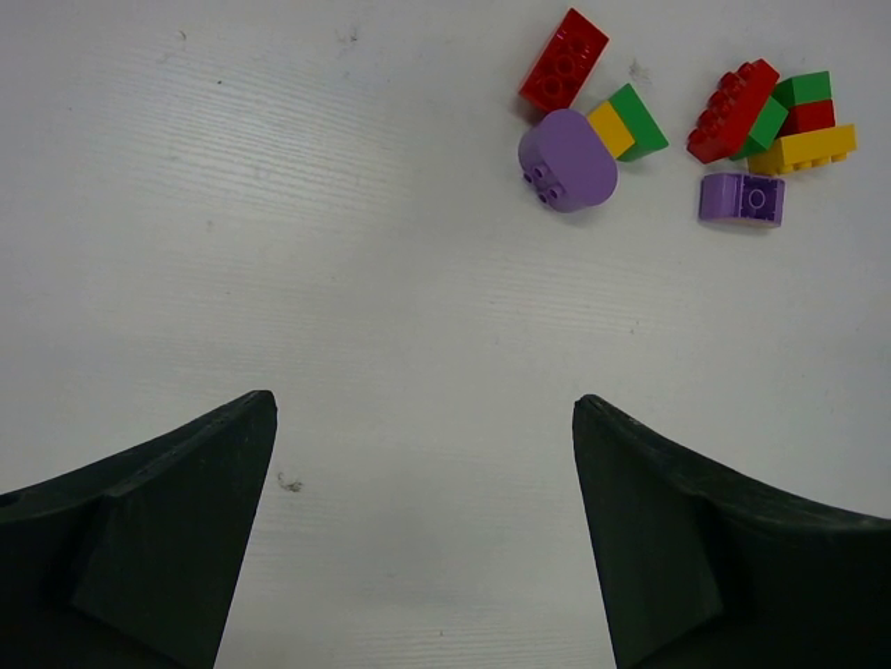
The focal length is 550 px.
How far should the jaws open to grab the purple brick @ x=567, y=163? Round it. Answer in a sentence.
It's about 5 cm across.
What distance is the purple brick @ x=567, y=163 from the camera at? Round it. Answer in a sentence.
It's about 33 cm away.
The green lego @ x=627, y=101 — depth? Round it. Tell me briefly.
Somewhere near 33 cm.
